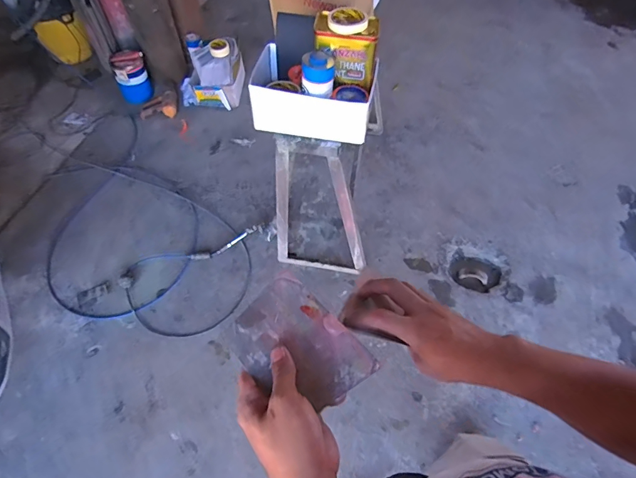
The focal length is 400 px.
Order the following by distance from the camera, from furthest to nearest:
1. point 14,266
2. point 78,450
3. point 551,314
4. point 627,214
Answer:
point 627,214
point 14,266
point 551,314
point 78,450

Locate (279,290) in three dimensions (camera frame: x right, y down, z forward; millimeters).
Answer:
(-40, 55, 426)

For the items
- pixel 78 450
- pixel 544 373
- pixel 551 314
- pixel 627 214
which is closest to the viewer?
pixel 544 373

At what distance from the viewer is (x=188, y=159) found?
218.9 centimetres

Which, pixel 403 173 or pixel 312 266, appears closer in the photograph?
pixel 312 266

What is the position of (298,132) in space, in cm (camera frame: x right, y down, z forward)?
(-5.4, -30.8, 118.4)

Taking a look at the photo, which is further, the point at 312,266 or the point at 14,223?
the point at 14,223

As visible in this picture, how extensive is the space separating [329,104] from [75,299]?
4.450 feet

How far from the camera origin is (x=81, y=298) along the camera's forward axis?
1.724 m

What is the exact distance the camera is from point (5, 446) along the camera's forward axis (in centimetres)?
139.4

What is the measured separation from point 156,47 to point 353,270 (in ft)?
5.886

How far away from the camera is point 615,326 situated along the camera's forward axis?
163.0 cm

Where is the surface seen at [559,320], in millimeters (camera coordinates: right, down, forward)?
(1015, 343, 1621)

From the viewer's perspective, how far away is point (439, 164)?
2221 mm

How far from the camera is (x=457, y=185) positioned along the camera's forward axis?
211.2 cm

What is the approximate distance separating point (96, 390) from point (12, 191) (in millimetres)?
1216

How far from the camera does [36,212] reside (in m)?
1.999

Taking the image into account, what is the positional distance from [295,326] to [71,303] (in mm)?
1642

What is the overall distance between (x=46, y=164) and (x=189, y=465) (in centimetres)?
175.2

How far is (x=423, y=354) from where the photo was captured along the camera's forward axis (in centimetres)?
40.2

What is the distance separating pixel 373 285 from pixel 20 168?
243.5 centimetres

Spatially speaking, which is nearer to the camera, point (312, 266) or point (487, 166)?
point (312, 266)

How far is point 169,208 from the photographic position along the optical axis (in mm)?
2010
